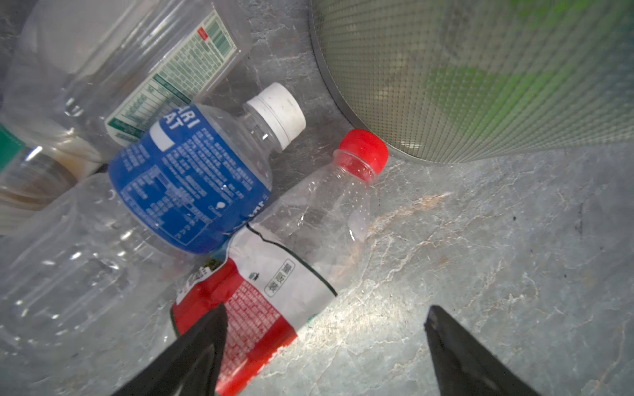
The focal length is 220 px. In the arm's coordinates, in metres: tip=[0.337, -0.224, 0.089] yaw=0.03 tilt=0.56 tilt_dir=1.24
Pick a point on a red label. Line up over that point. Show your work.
Red label: at (291, 261)
Where the gripper would land: (313, 309)
Gap right in the picture ≈ -0.010 m
Gap up in the picture ≈ 0.021 m
Picture right, in the arm's axes = (cos(yaw), sin(yaw)) = (cos(0.03), sin(0.03)) = (1.000, 0.030)
Picture up, in the arm's axes = (-sin(yaw), cos(yaw)) = (-0.030, 1.000)
Move = gap right × picture right + gap up × picture up = -0.010 × (1.000, 0.030) + 0.021 × (-0.030, 1.000) = (-0.011, 0.021) m
Target = tip + move = (0.337, -0.224) + (-0.011, 0.021) = (0.326, -0.203) m
Length of the move = √((-0.011)² + 0.021²) = 0.024 m
Lined up before moving (within 0.02 m)? 0.024 ≥ 0.02, so no
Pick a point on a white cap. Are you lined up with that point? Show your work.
White cap: at (279, 115)
Where the gripper would land: (313, 309)
Gap right in the picture ≈ -0.016 m
Gap up in the picture ≈ 0.093 m
Picture right, in the arm's axes = (cos(yaw), sin(yaw)) = (cos(0.03), sin(0.03)) = (1.000, 0.030)
Picture up, in the arm's axes = (-sin(yaw), cos(yaw)) = (-0.030, 1.000)
Move = gap right × picture right + gap up × picture up = -0.016 × (1.000, 0.030) + 0.093 × (-0.030, 1.000) = (-0.019, 0.093) m
Target = tip + move = (0.337, -0.224) + (-0.019, 0.093) = (0.318, -0.131) m
Length of the move = √((-0.019)² + 0.093²) = 0.095 m
Lined up (within 0.02 m)? 0.095 ≥ 0.02, so no
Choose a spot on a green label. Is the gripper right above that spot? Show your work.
Green label: at (188, 71)
Where the gripper would land: (313, 309)
Gap right in the picture ≈ -0.062 m
Gap up in the picture ≈ 0.111 m
Picture right, in the arm's axes = (cos(yaw), sin(yaw)) = (cos(0.03), sin(0.03)) = (1.000, 0.030)
Picture up, in the arm's axes = (-sin(yaw), cos(yaw)) = (-0.030, 1.000)
Move = gap right × picture right + gap up × picture up = -0.062 × (1.000, 0.030) + 0.111 × (-0.030, 1.000) = (-0.065, 0.109) m
Target = tip + move = (0.337, -0.224) + (-0.065, 0.109) = (0.272, -0.115) m
Length of the move = √((-0.065)² + 0.109²) = 0.127 m
Lined up (within 0.02 m)? 0.127 ≥ 0.02, so no
